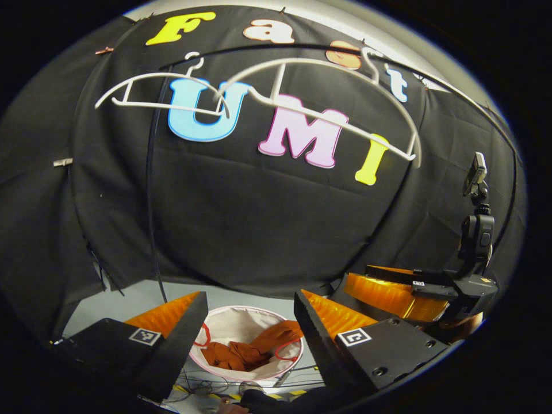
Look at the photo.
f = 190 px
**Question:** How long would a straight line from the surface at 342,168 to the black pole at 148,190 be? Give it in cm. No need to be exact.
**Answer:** 74

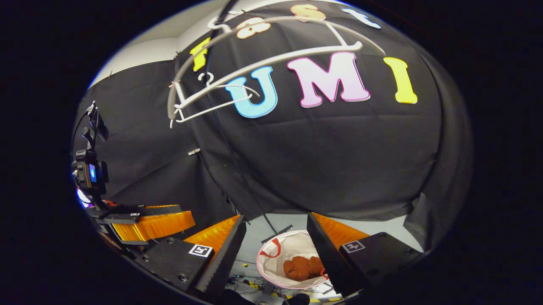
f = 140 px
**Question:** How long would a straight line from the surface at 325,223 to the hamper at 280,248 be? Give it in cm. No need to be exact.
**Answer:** 58

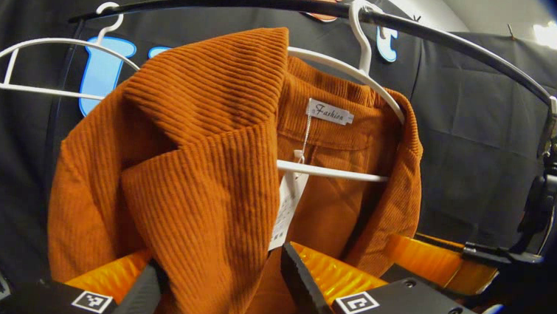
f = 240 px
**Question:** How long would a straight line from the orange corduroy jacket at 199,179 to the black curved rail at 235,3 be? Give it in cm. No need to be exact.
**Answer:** 22

